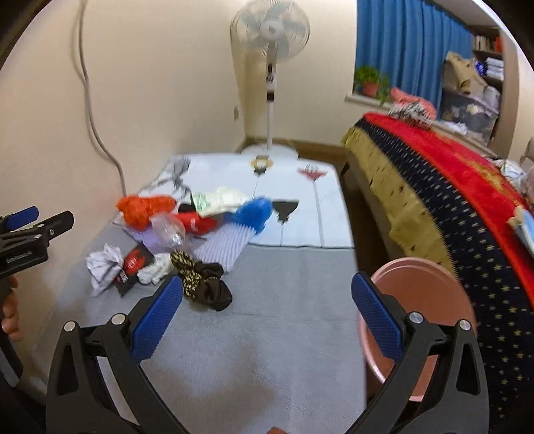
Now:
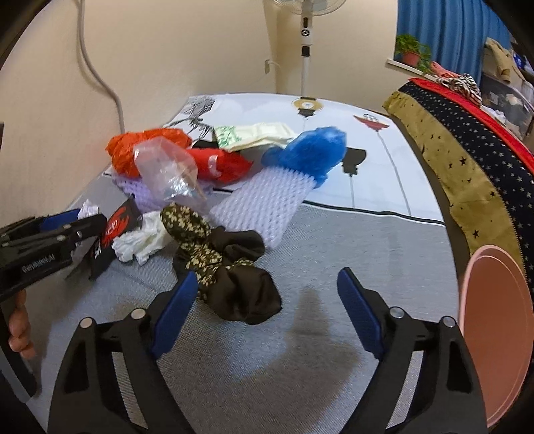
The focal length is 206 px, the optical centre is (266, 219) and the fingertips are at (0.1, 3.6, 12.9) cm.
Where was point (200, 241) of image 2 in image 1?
[189, 268]
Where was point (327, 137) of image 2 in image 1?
[259, 205]
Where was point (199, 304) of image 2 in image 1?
[190, 300]
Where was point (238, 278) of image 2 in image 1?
[209, 284]
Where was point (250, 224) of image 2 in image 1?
[216, 258]
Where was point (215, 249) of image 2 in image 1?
[197, 272]
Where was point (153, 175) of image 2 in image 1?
[161, 232]
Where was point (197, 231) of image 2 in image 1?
[188, 263]
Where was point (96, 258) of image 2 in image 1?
[124, 283]
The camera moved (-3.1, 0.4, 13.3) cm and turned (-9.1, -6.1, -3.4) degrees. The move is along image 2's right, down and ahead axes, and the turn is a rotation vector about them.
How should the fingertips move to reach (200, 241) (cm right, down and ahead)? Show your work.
Same point in image 1: (189, 268)
Lens distortion: too large to triangulate
Estimated depth: about 13.3 cm
Right of the camera: about -4.5 cm
Down from the camera: about 1.5 cm
Offset = (right, down, depth) - fingertips = (-4.5, 1.5, 13.3) - (0.1, 3.6, 12.9) = (-4.6, -2.1, 0.4) cm
Would the fingertips close on that exact spot? no
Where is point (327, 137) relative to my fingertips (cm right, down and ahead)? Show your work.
Same point in image 1: (259, 205)
Lens distortion: too large to triangulate
Estimated depth: about 17.1 cm
Right of the camera: about 5.5 cm
Down from the camera: about -7.5 cm
Offset = (right, down, depth) - fingertips = (5.5, -7.5, 17.1) - (0.1, 3.6, 12.9) = (5.4, -11.1, 4.2) cm
Would the fingertips close on that exact spot? no
